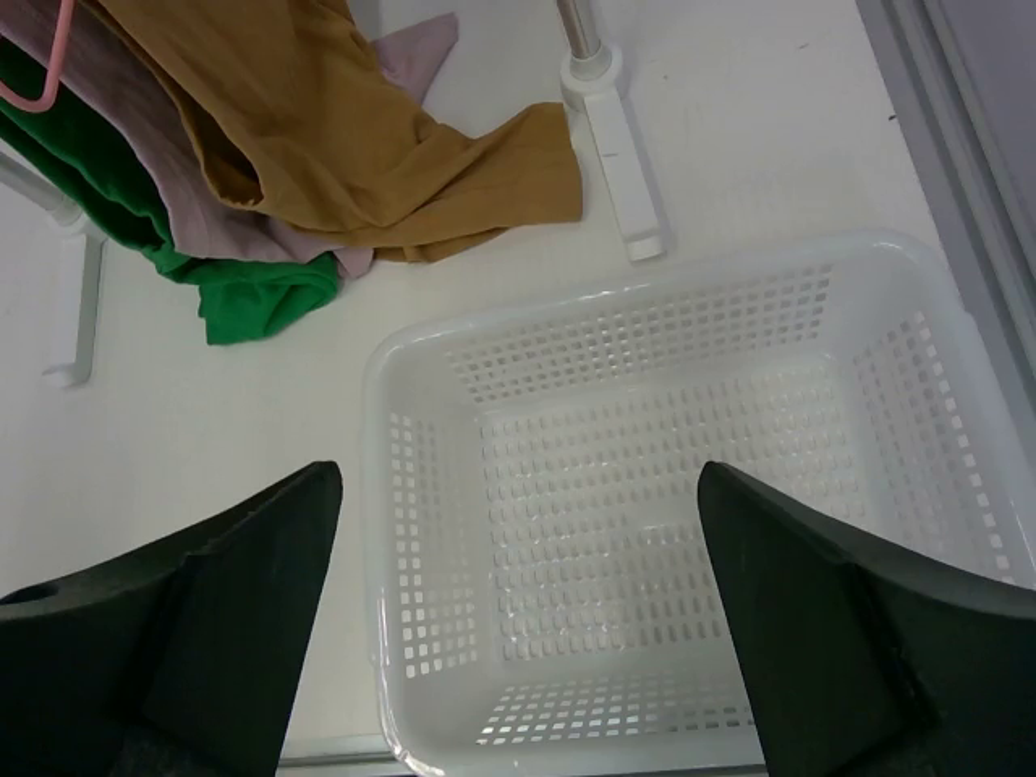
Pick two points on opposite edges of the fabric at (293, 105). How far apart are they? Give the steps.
Physical span ≈ 31.4 cm
Edges: (134, 49), (581, 206)
Span in the image = √((581 − 134)² + (206 − 49)²) = 474 px
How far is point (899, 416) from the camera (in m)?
0.384
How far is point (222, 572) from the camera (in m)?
0.092
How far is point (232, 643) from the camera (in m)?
0.096
